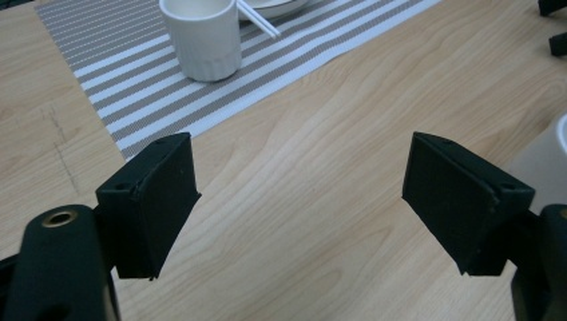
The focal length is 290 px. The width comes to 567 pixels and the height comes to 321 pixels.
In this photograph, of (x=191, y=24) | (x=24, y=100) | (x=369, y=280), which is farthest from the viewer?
(x=24, y=100)

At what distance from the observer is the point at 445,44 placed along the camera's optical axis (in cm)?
32.4

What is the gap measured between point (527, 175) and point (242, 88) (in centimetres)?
23.3

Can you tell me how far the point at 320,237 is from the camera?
201 mm

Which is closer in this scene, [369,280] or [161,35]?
[369,280]

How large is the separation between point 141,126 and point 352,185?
187mm

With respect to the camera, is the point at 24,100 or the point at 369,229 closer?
the point at 369,229

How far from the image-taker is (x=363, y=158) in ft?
0.779

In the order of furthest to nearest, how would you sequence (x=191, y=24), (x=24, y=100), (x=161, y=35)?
(x=161, y=35) → (x=24, y=100) → (x=191, y=24)

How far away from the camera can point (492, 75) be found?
0.297 meters

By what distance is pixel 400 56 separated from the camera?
1.018ft

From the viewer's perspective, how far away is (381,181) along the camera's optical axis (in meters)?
0.226

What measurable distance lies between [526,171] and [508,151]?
0.065m

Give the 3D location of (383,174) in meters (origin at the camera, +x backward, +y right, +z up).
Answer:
(-0.229, 0.080, -0.012)

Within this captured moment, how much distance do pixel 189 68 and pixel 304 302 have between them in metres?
0.220

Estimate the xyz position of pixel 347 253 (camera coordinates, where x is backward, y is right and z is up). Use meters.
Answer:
(-0.195, 0.044, -0.063)

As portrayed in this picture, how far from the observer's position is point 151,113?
26.1 cm

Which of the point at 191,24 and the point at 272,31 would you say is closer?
the point at 191,24

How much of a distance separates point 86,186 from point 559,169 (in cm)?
31.5

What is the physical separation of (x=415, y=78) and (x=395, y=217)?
0.520 feet

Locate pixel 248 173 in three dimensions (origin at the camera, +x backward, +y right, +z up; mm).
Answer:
(-229, -27, -10)

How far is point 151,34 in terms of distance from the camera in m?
0.326

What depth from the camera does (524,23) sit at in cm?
35.1
